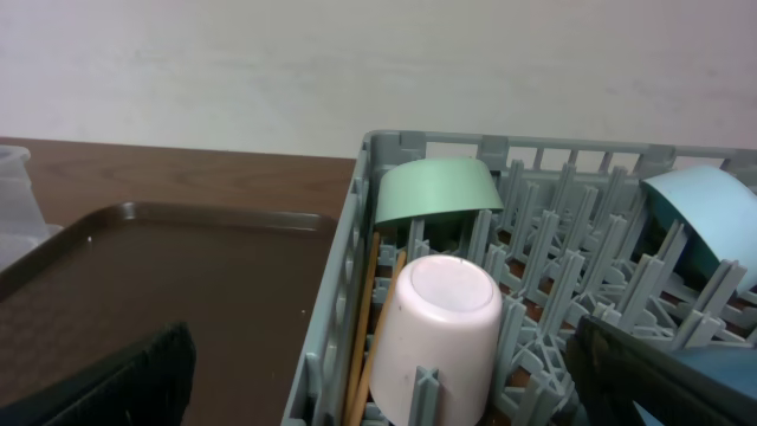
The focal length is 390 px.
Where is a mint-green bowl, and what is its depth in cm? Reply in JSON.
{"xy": [432, 187], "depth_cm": 30.9}
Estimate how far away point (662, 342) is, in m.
0.290
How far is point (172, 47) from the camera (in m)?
0.568
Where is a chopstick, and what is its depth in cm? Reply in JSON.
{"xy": [358, 402], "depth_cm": 23.8}
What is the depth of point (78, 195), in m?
0.497
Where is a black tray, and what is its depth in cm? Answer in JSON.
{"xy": [150, 265], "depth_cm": 37.8}
